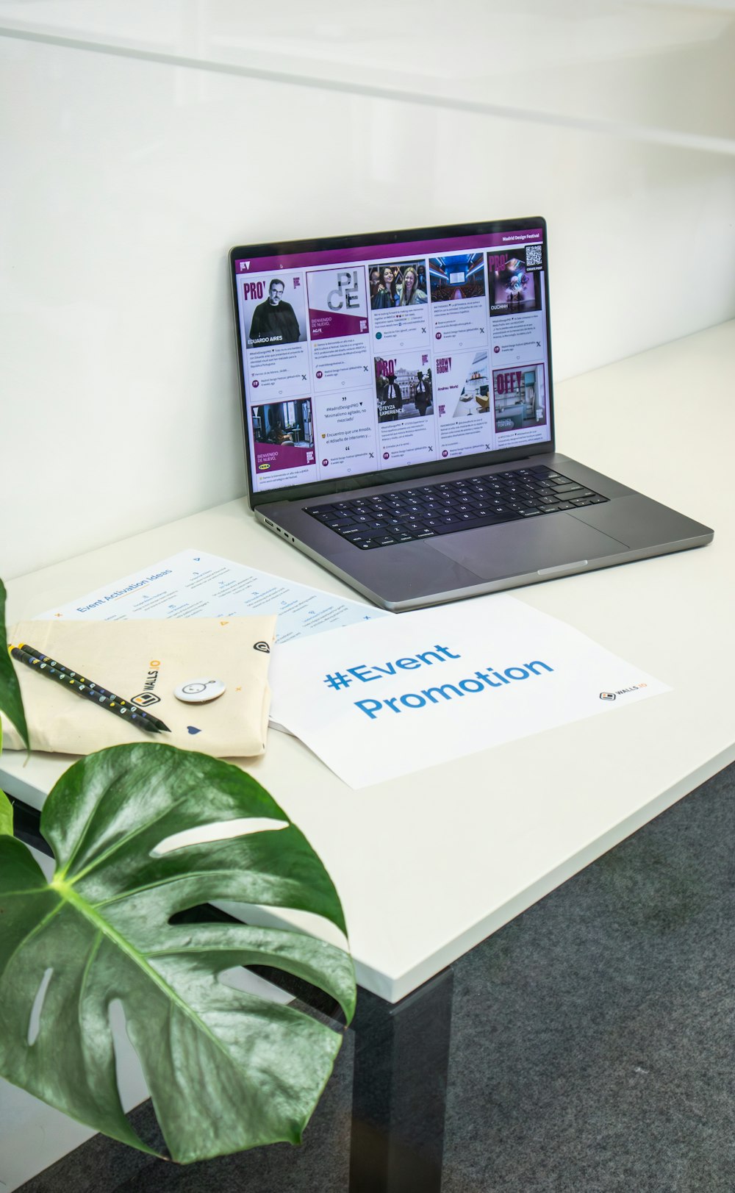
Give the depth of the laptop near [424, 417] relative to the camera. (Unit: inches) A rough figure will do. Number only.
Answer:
64
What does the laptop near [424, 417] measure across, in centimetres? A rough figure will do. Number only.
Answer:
38
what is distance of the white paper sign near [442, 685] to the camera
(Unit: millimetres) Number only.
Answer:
1319
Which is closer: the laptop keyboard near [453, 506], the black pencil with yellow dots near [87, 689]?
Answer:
black pencil with yellow dots
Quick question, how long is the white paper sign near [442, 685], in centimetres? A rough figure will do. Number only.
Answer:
31
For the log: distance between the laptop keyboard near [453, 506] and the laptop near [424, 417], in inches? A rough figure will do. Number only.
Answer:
4
